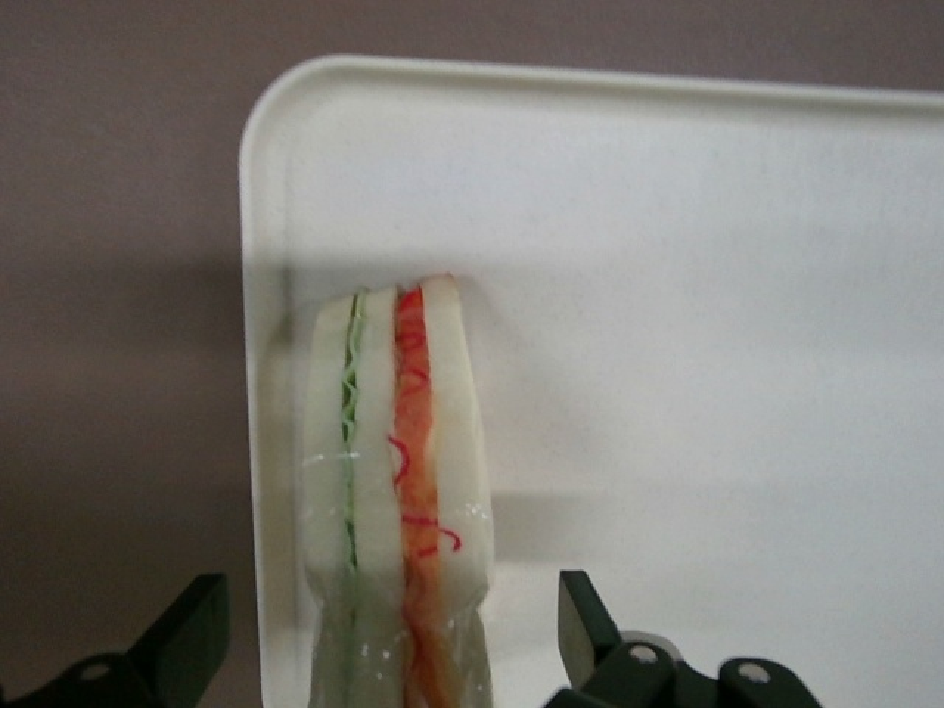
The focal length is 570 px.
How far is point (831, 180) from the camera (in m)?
0.190
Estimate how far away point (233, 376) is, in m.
0.212
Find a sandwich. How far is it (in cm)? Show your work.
Position in the image: (393, 487)
Edge pixels: (297, 492), (488, 492)
Size in pixels = 488 − 297 = 191 px
Real size ≈ 5.1 cm
Depth = focal length × real size ÷ size in pixels = 570 × 5.1 ÷ 191 = 15.2 cm
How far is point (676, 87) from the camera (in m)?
0.181
